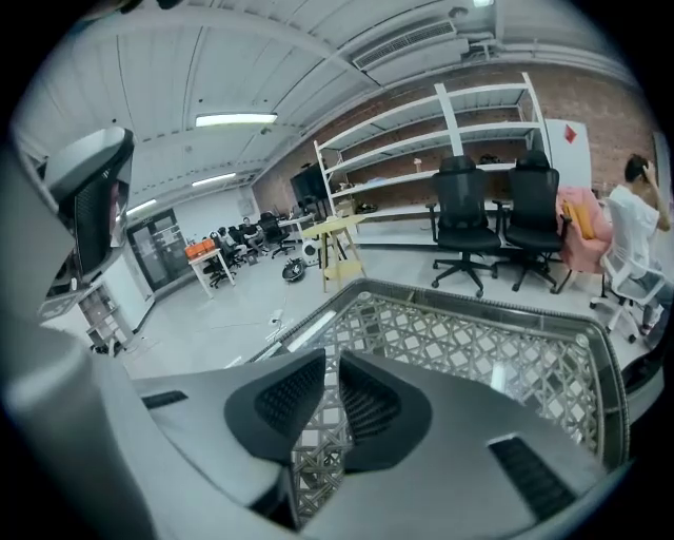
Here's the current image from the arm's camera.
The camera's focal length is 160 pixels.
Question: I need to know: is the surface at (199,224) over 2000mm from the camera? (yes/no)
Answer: Yes.

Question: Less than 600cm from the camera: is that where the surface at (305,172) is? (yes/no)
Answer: Yes.

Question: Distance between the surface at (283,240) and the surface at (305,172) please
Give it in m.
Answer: 2.649m.

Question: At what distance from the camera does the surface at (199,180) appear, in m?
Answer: 3.022m.

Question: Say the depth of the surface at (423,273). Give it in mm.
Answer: 1470mm.

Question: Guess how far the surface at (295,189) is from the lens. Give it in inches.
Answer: 125.4in.

